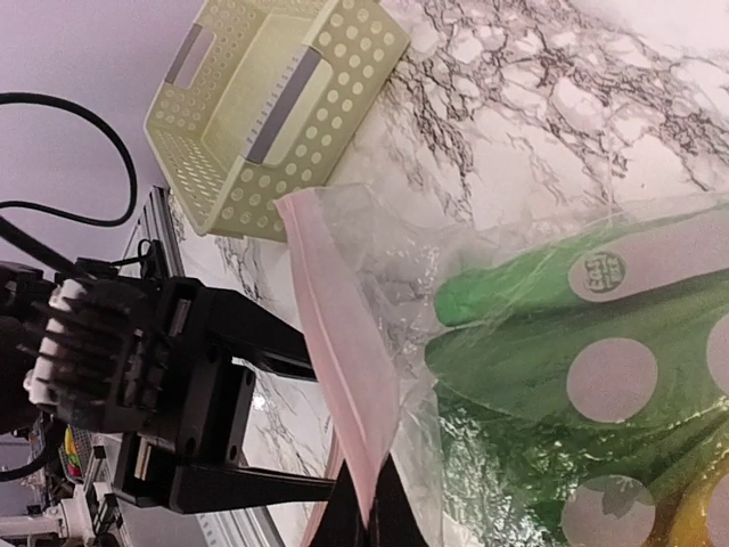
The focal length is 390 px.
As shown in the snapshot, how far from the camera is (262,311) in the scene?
15.4 cm

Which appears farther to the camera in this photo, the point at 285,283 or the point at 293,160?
the point at 285,283

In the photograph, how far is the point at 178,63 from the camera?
39.8 centimetres

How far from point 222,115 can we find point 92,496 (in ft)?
3.00

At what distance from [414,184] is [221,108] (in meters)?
0.33

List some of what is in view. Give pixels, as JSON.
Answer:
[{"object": "green plastic toy vegetable", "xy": [518, 342]}, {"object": "pink zip strip", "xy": [324, 331]}]

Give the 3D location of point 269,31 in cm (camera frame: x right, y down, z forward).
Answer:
(-10.4, -28.9, 40.8)

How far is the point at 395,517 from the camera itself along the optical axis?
0.209 feet

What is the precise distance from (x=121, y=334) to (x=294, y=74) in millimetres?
185

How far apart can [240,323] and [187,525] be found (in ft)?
1.34

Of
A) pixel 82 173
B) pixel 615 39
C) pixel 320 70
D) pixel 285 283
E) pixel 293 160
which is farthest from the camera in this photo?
pixel 82 173

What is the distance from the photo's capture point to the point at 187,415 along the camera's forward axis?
0.13 meters

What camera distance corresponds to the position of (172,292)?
0.15m

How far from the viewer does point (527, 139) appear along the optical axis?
0.20 m

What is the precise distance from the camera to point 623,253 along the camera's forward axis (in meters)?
0.15

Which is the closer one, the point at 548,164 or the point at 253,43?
the point at 548,164

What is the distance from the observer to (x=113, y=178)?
53.4 cm

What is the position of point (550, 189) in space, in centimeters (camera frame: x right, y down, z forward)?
(10.2, -4.2, 18.6)
